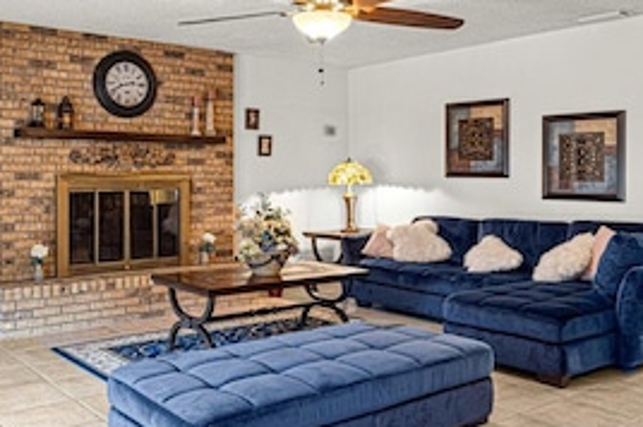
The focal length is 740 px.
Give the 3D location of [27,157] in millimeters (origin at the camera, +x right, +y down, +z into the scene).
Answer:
(-2450, -483, 6062)

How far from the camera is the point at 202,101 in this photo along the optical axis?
23.4 feet

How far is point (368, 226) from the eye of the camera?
845 cm

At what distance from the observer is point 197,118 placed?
23.3 feet

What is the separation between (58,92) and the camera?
6.19m

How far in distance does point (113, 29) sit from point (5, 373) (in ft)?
9.77

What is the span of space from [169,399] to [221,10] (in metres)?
3.44

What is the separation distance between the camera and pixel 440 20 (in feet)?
14.6

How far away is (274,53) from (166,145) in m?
1.53

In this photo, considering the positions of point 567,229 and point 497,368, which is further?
point 567,229

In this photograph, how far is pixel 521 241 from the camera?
6.34 metres

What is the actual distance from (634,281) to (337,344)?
2151 millimetres

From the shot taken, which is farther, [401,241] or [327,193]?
[327,193]

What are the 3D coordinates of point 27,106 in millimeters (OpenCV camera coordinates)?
(-2442, -898, 6014)

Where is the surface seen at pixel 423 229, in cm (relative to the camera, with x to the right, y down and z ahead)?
(95, 13, 690)

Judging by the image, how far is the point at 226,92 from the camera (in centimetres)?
733

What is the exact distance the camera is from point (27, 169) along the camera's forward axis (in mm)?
6069

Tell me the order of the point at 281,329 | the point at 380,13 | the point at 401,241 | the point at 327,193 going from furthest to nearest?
the point at 327,193 > the point at 401,241 > the point at 281,329 > the point at 380,13

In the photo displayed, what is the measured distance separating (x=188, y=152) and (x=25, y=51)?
1.75 metres

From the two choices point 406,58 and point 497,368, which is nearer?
point 497,368

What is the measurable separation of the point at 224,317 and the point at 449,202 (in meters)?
2.75

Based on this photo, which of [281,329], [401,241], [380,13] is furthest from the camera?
[401,241]

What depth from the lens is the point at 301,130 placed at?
8047 mm
